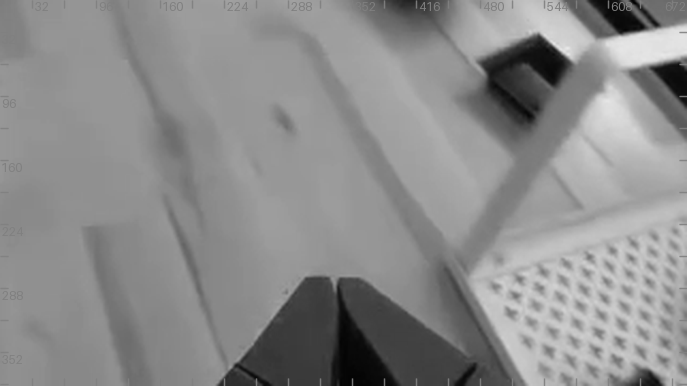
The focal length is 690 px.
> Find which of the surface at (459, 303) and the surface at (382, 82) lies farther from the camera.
The surface at (382, 82).
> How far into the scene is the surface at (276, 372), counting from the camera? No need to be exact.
7 centimetres.
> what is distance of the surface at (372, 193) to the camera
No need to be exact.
39 centimetres.
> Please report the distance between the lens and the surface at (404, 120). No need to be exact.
43 centimetres.
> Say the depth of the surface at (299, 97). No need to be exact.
43 centimetres.
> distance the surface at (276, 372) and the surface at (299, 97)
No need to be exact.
36 centimetres.
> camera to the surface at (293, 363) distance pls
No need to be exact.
7 centimetres.
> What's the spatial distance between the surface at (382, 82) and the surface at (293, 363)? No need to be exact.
39 centimetres.
